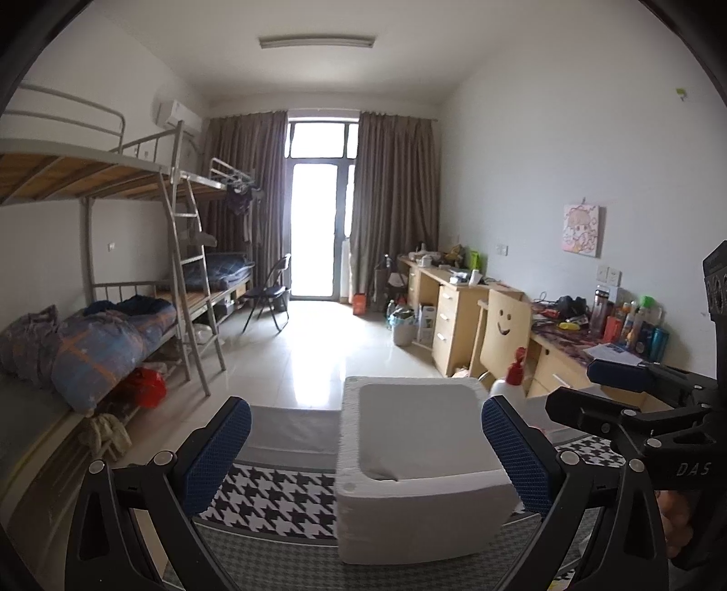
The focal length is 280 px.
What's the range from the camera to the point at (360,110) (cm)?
I'd estimate 306cm.

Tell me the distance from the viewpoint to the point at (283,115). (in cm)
The depth is 294cm.

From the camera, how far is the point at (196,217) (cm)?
Approximately 159cm.

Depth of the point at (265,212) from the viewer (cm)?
Depth: 329cm.

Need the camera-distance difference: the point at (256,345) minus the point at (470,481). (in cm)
226cm farther.

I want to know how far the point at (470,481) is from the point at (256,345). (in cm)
Straight line: 251cm.

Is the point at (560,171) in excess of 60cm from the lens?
yes

